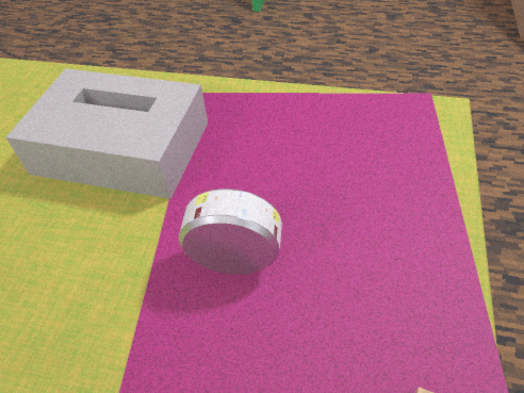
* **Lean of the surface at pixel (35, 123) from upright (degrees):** 90
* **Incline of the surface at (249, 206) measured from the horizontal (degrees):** 26
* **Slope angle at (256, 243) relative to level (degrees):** 90
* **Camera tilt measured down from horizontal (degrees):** 50
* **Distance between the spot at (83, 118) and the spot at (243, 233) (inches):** 9.3
